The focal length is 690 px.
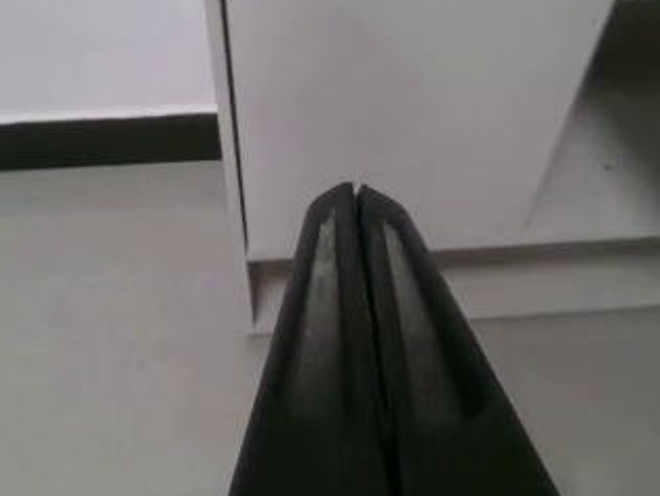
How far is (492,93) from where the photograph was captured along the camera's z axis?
401 millimetres

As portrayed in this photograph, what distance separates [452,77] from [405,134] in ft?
0.151

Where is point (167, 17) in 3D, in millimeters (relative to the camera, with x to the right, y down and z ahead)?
(-140, -197, 576)

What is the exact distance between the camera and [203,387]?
0.559 m

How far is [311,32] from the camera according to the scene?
0.351 meters

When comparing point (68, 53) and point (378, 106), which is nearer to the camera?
point (378, 106)

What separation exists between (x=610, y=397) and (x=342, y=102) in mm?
360

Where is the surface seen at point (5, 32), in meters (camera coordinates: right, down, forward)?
(-0.279, -0.184, 0.567)

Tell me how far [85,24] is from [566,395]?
0.513 meters

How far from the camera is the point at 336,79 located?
0.378m

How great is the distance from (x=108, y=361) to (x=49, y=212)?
0.175 metres

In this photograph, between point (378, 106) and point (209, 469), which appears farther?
point (209, 469)

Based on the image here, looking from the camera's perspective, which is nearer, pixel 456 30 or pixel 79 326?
pixel 456 30

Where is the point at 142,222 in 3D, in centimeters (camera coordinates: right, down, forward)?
(-18.1, -2.4, 64.6)

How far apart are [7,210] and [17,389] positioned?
189mm

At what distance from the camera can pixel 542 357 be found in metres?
0.598

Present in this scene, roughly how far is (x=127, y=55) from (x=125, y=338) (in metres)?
0.250

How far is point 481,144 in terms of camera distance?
0.433 metres

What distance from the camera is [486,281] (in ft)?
2.049

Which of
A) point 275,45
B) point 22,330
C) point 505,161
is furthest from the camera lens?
point 22,330

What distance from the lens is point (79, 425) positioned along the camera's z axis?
53.5 cm

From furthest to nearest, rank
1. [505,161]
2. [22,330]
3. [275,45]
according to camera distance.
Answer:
[22,330] → [505,161] → [275,45]

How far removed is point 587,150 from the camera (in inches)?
22.25
